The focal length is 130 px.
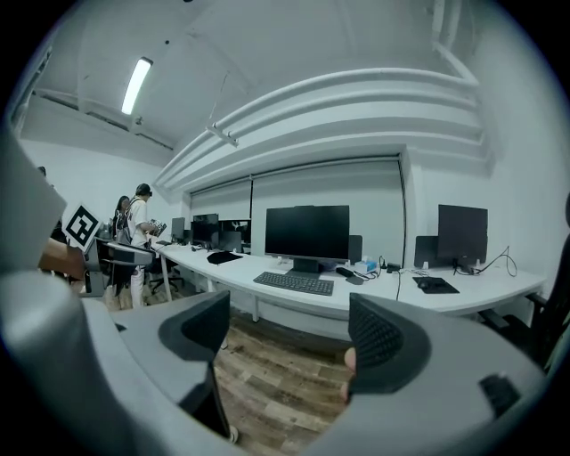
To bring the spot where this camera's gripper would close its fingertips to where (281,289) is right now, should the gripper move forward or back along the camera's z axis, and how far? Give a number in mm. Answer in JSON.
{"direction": "forward", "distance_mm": 520}

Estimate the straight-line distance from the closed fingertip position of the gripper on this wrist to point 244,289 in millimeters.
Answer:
696

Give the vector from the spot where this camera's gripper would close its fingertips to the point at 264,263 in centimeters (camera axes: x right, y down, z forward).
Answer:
(-18.7, 26.3, 102.7)

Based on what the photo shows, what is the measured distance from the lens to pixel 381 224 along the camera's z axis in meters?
1.133

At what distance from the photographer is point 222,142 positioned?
4.353 ft

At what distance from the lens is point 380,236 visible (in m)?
1.134

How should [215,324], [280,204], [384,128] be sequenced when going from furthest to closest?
[280,204] → [384,128] → [215,324]

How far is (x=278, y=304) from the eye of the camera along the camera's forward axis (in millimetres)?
1460

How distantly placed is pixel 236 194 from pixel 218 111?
1686mm

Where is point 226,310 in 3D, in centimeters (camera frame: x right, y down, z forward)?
(-4.0, 5.6, 7.7)

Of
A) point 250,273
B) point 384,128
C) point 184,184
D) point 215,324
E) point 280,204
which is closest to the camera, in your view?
point 215,324

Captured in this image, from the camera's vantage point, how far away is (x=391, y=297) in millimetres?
476

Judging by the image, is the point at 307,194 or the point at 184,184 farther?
the point at 184,184

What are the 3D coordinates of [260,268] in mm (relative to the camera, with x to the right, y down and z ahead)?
(-203, 315, 978)

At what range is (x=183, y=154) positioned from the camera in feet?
4.847

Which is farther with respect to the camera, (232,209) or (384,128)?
(232,209)

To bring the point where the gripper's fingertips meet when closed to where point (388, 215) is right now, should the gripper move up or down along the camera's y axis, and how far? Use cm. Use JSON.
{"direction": "up", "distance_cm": 15.4}

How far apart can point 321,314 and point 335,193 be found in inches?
49.14

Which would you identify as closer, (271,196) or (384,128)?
(384,128)

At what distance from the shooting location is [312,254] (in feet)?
2.611

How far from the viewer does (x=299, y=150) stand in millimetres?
1282

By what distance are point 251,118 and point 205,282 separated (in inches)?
109.66

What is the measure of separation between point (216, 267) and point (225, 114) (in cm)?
239.5

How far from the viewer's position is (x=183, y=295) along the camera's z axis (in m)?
1.740

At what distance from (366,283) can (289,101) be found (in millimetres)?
1923

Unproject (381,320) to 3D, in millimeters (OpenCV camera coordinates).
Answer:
(45, 45, 49)

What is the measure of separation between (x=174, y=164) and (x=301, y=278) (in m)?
2.495
